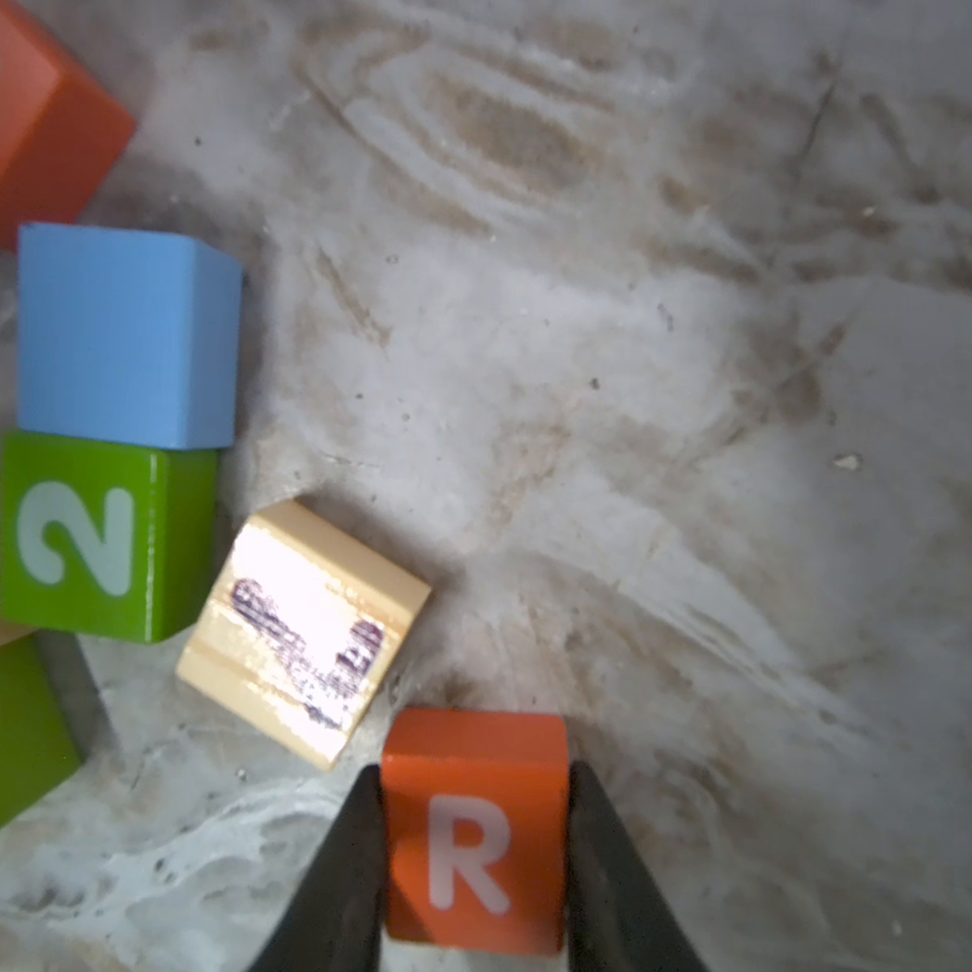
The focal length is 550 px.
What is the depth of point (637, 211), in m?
0.088
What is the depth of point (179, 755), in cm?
10.5
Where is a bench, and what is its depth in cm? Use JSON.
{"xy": [888, 420], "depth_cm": 8.7}
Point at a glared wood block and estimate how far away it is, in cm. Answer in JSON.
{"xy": [302, 626], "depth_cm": 8.4}
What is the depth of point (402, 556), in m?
0.097
